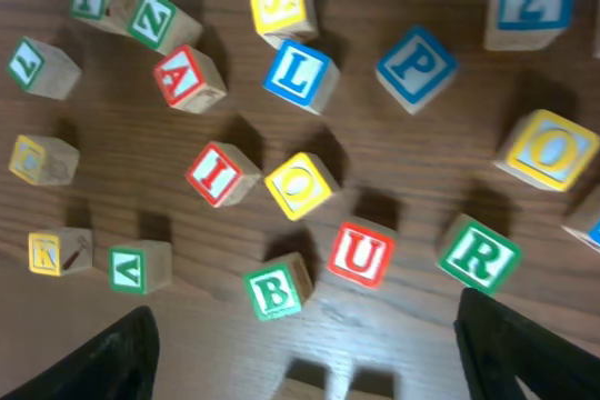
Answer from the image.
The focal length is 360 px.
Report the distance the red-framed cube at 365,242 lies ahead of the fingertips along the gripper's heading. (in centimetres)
About 9.6 centimetres
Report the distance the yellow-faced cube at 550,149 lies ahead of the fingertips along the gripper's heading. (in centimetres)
About 9.1 centimetres
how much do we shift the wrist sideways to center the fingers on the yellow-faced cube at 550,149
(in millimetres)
119 millimetres right
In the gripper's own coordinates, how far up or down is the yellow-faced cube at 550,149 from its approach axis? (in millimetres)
22 millimetres up
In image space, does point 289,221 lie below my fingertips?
No
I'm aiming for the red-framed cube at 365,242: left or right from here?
Right
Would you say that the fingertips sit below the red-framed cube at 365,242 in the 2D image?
Yes
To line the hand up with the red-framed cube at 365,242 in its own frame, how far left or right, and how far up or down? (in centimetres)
3.7 centimetres right, 3.2 centimetres down
